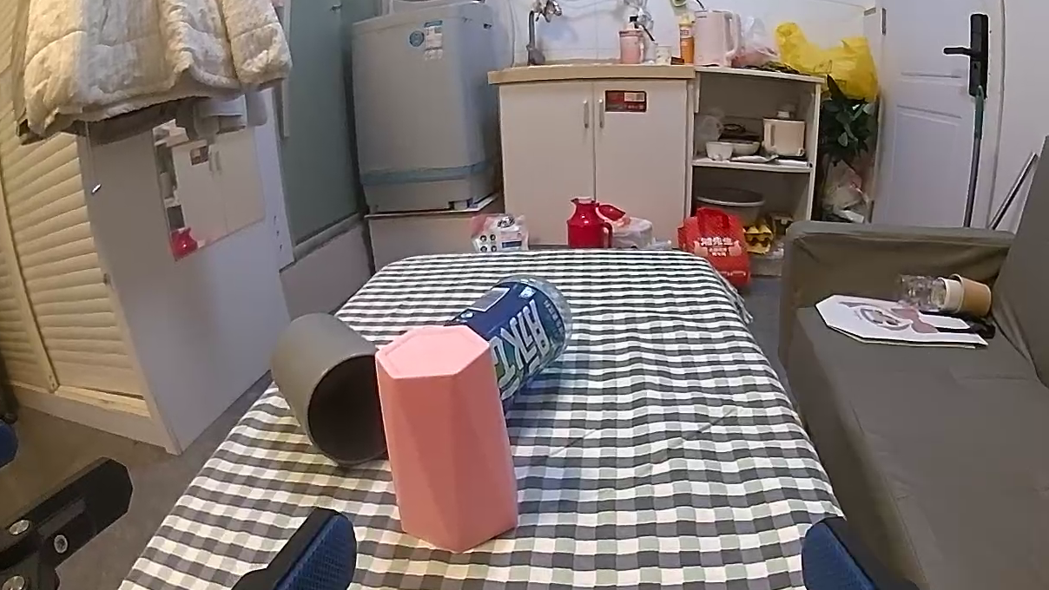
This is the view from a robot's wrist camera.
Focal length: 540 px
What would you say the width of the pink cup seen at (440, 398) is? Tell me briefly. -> 5.4 cm wide.
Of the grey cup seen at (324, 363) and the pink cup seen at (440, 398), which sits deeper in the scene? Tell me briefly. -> The grey cup sits farther back.
